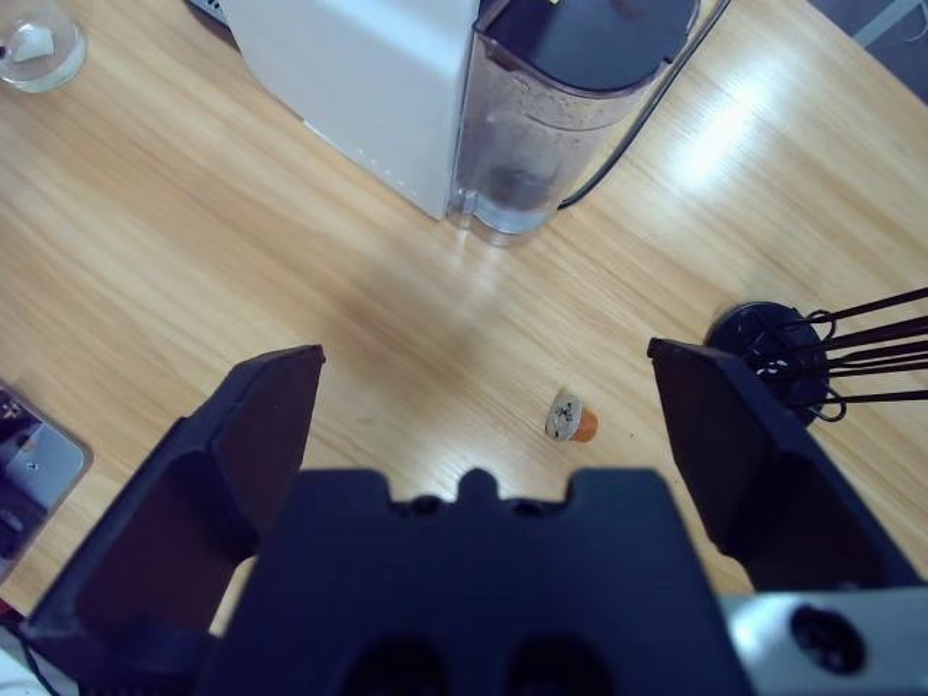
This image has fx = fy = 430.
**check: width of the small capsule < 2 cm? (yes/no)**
no

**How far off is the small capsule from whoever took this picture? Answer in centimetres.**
32.2

